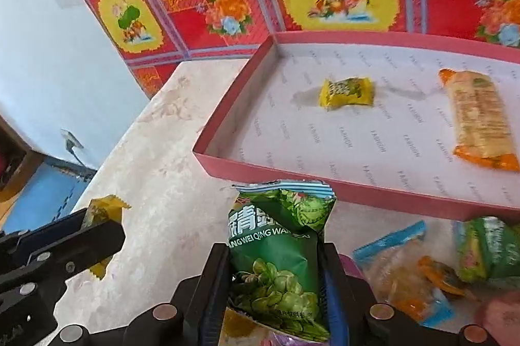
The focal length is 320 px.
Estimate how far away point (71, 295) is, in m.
0.223
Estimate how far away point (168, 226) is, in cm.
24.4
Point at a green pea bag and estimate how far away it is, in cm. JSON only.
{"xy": [275, 258], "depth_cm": 10.4}
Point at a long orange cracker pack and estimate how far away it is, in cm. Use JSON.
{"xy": [481, 119], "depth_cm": 19.6}
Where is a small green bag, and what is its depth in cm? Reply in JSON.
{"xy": [507, 250], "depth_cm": 12.7}
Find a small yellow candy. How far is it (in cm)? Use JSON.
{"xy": [347, 92], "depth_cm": 25.2}
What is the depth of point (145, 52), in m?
0.420
